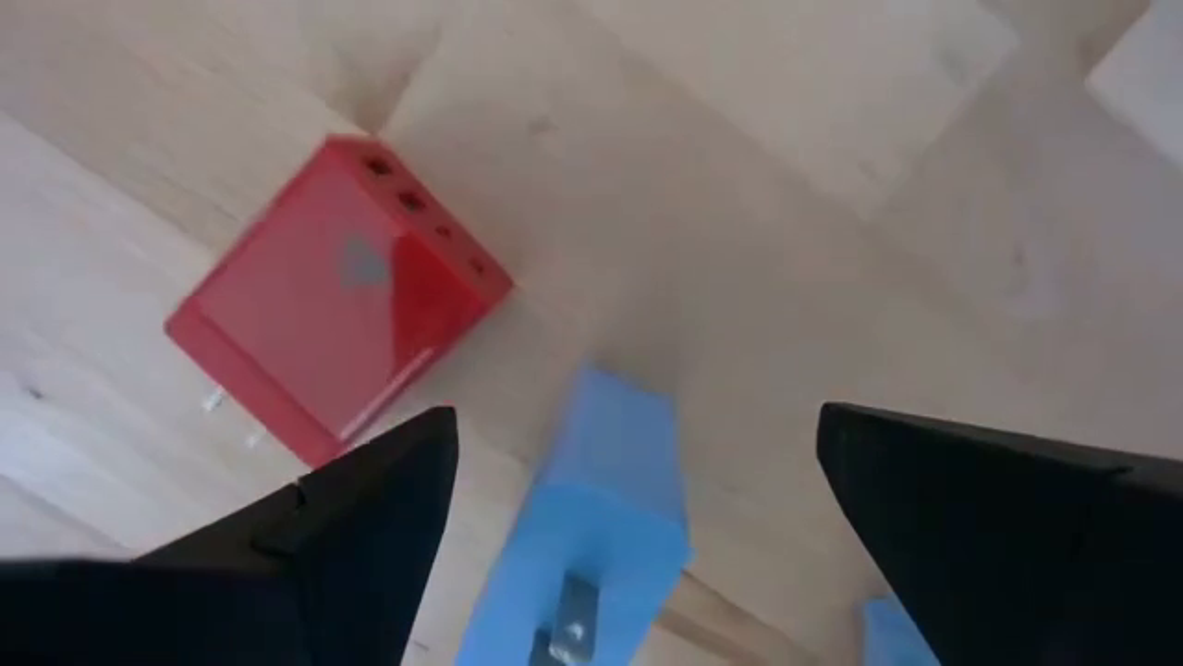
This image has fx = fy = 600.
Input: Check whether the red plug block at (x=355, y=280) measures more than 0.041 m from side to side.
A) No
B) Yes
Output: B
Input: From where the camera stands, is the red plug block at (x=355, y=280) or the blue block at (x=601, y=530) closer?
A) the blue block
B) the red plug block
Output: A
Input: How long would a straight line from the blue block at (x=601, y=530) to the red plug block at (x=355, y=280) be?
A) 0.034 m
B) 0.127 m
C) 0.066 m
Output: C
